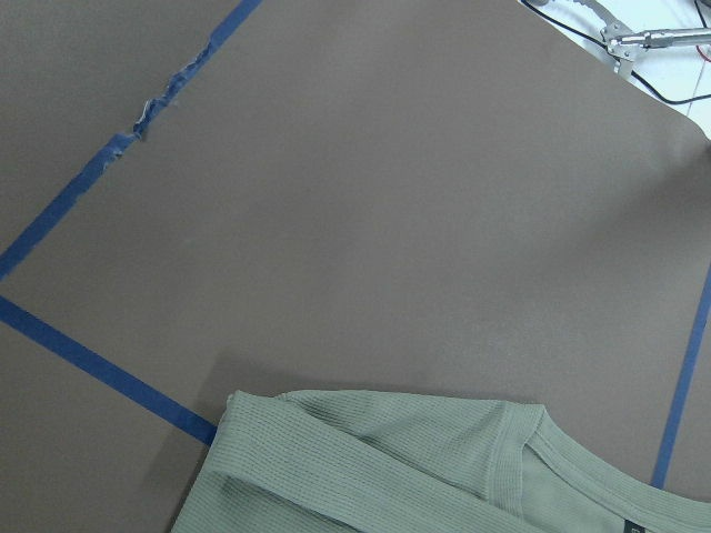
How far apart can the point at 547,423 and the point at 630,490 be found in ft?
0.23

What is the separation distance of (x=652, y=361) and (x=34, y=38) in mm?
446

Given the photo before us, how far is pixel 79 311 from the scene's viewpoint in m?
0.27

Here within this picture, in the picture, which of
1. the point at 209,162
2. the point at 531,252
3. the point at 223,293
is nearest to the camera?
the point at 223,293

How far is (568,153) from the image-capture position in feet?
1.28

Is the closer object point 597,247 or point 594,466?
point 594,466

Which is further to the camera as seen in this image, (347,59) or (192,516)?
(347,59)

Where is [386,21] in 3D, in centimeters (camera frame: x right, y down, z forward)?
(2.2, -18.1, 37.8)

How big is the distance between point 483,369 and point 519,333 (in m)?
0.04

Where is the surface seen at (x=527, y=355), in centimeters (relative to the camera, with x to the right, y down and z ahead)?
(11.0, 5.5, 33.2)

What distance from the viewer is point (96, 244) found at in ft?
0.91

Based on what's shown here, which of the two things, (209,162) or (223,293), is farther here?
(209,162)

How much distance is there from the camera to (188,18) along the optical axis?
0.33 meters

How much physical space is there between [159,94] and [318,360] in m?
0.19

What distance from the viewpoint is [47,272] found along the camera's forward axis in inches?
10.49

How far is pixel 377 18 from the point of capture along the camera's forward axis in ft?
1.24

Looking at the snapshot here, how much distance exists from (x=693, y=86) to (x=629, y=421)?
47.3 cm

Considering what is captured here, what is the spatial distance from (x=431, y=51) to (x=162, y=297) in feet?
0.85

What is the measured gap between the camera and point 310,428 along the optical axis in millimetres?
279

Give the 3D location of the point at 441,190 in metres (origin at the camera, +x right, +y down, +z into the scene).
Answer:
(0.058, -0.054, 0.349)

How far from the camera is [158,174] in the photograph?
0.978 ft

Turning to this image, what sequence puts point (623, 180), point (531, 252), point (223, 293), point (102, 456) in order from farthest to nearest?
1. point (623, 180)
2. point (531, 252)
3. point (223, 293)
4. point (102, 456)

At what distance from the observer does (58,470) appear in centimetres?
24.4
